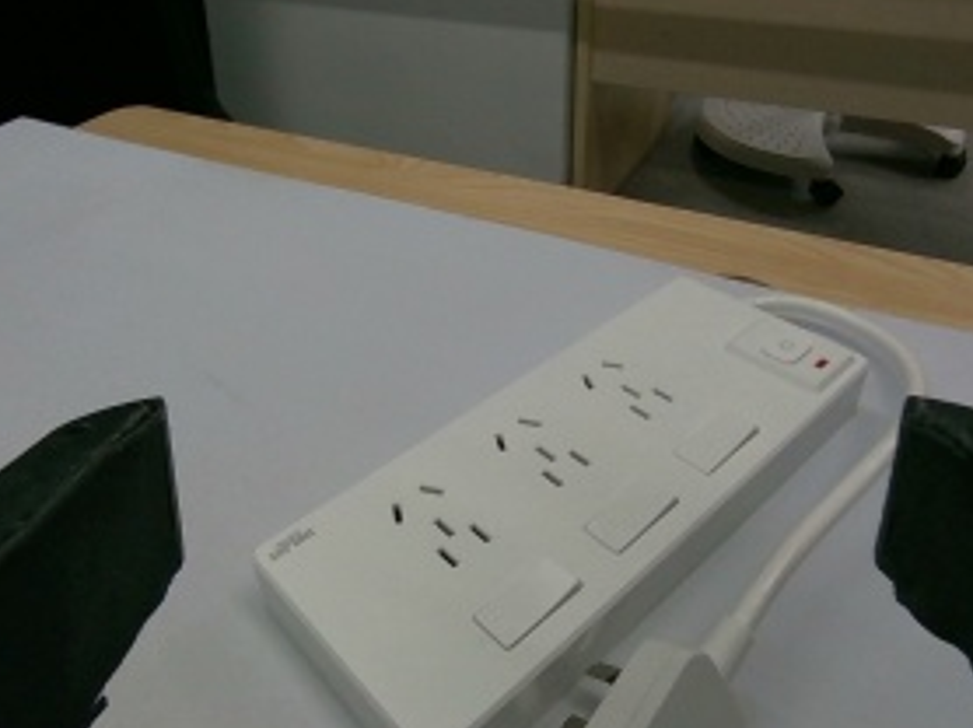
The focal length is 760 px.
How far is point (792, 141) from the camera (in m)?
1.605
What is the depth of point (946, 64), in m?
1.112
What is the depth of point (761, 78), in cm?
125.3
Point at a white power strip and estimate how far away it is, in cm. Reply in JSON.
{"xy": [474, 572], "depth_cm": 21.5}
